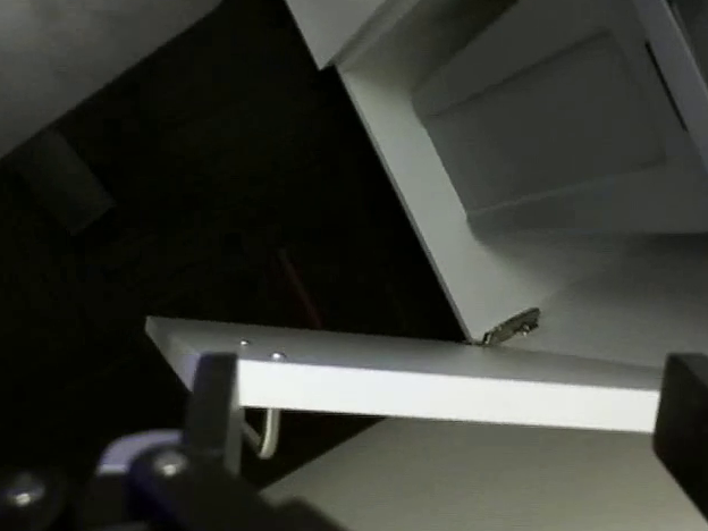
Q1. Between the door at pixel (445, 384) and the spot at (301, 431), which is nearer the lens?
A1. the door at pixel (445, 384)

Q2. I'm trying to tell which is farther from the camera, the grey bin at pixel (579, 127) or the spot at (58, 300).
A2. the spot at (58, 300)

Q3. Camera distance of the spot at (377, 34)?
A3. 98.7 cm

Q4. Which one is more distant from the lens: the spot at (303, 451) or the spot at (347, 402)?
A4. the spot at (303, 451)

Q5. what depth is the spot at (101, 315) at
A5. 112.3 cm

